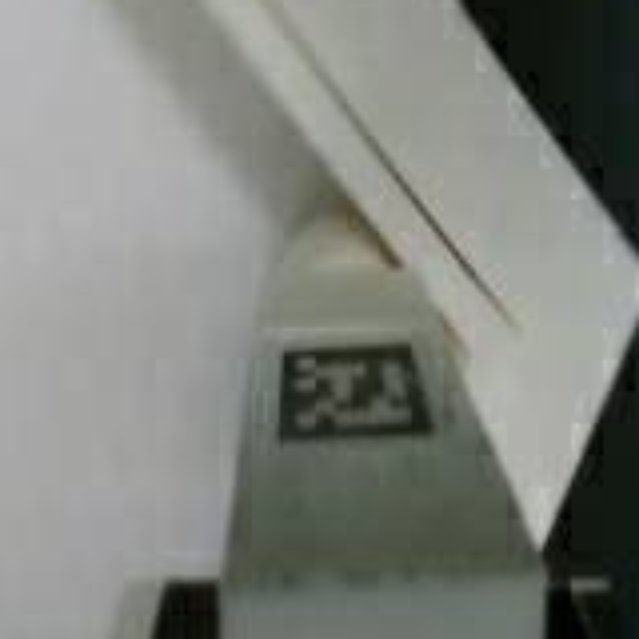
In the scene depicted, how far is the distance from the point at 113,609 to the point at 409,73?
100mm

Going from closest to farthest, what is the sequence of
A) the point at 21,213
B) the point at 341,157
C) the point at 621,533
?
the point at 341,157 → the point at 21,213 → the point at 621,533

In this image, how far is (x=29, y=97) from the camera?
0.444ft

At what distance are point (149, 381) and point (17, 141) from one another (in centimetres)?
4.1

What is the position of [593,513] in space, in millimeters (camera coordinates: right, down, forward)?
(70, 28, 163)

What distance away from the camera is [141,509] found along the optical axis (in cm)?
15.1

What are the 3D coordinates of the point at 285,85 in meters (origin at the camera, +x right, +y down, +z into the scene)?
(-0.006, -0.024, 0.114)

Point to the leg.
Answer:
(369, 409)

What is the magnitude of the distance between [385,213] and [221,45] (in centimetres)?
4.4

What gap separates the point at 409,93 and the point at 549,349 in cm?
4.1

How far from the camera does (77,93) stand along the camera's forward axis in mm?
136

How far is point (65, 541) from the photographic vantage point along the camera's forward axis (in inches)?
5.92

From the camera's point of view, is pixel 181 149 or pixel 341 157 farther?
pixel 181 149

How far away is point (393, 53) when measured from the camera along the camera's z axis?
0.12 m

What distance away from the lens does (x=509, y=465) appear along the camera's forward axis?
0.422 ft

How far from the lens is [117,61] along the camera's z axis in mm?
136

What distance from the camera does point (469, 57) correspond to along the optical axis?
117 millimetres

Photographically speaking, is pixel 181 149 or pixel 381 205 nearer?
pixel 381 205
